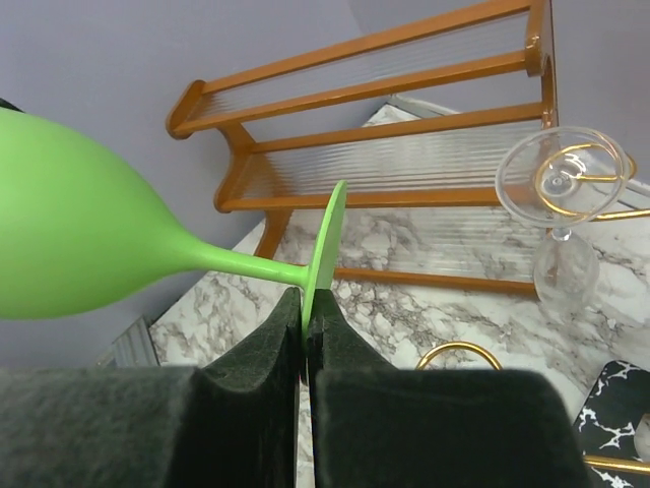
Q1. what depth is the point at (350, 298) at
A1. 25.2 in.

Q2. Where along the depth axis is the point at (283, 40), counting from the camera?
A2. 29.0 in.

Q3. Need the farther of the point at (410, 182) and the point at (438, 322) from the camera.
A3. The point at (410, 182).

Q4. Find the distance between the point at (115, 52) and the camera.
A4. 24.1 in.

